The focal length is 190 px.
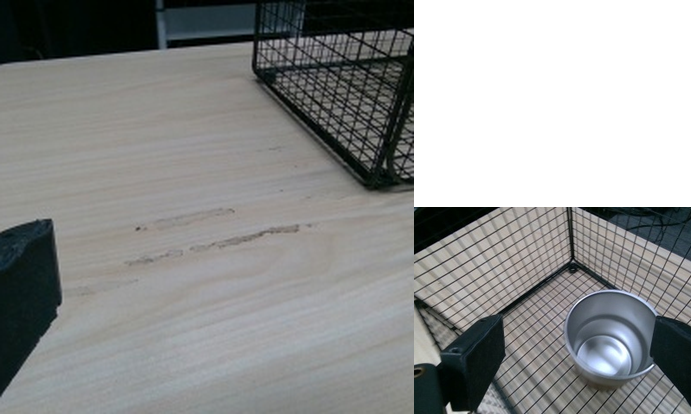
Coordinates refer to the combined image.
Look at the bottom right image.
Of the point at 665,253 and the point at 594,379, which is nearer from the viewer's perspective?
the point at 594,379

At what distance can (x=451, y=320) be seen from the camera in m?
0.290

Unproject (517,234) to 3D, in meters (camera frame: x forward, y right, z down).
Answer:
(0.384, -0.071, -0.156)

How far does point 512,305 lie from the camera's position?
0.281 meters

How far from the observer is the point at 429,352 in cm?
26.7

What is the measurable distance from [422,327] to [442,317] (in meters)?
0.107

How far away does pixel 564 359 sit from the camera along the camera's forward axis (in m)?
0.232

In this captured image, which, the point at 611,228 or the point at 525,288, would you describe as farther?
the point at 611,228

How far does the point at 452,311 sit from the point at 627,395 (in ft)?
0.897

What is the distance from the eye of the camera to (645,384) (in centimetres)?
20.3

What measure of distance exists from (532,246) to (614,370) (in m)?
0.263

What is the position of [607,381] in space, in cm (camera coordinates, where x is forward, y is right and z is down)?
(14.1, 4.2, 5.4)

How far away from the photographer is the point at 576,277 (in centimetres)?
29.9

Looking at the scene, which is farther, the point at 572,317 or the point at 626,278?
the point at 626,278

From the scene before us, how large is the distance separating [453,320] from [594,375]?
0.787 feet

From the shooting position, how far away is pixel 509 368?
9.29 inches

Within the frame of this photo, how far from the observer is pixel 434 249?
396 mm
